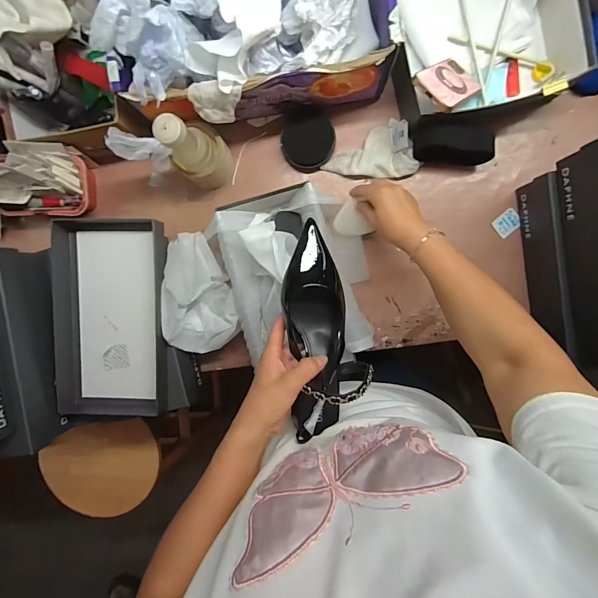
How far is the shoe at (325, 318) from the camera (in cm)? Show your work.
Edge pixels: (310, 218), (330, 427)
Real size parallel to the image plane ≈ 24.6 cm
Apparent size = √((330 − 310)² + (427 − 218)²) = 210 px
Focal length ≈ 360 px
Distance from the camera = focal length × real size / apparent size = 360 × 24.6 / 210 = 42.2 cm
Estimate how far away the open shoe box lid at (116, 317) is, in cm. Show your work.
Edge pixels: (109, 219), (109, 415)
Real size parallel to the image plane ≈ 31.3 cm
Apparent size = 415 − 219 = 196 px
Distance from the camera = focal length × real size / apparent size = 360 × 31.3 / 196 = 57.5 cm
